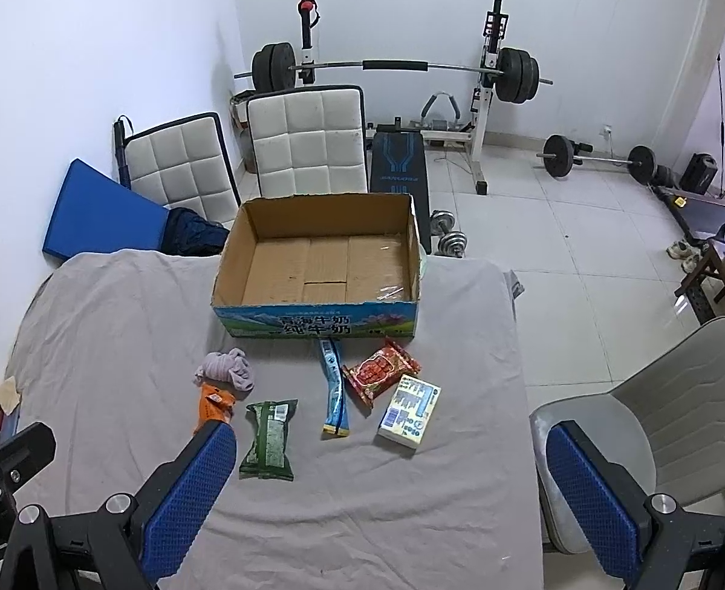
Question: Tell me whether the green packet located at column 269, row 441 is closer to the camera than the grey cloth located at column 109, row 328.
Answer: Yep.

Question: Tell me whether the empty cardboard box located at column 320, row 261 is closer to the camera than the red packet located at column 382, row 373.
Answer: Nope.

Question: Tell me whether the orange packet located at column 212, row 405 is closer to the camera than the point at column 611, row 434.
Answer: Yep.

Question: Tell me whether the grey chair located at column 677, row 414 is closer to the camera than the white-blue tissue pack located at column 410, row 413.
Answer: Nope.

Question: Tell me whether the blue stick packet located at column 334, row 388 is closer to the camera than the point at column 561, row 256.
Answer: Yep.

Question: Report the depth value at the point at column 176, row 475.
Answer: Roughly 82 millimeters.

